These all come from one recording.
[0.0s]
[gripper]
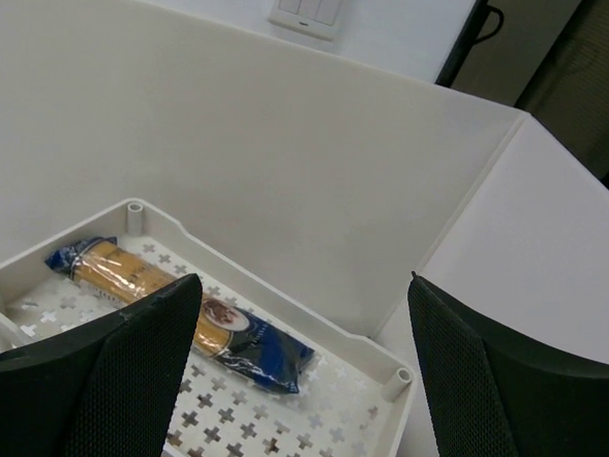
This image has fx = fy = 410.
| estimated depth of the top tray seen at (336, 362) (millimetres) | 453 |
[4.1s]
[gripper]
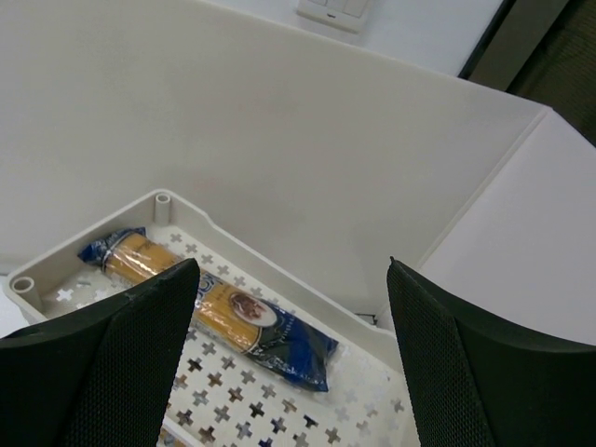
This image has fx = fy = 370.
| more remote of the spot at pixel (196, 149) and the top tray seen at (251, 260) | spot at pixel (196, 149) |
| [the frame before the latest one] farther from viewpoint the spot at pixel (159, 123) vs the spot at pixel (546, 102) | spot at pixel (546, 102) |
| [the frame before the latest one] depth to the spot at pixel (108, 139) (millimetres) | 538 |
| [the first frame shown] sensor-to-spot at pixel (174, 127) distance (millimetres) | 533 |
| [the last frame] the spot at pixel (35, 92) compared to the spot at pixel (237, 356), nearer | spot at pixel (237, 356) |
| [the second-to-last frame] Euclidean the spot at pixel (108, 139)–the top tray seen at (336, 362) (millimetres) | 405 |
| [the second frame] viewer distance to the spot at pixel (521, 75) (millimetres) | 2886 |
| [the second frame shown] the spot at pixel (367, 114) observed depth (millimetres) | 493 |
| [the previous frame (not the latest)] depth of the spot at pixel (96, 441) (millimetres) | 83 |
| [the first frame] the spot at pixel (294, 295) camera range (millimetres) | 774 |
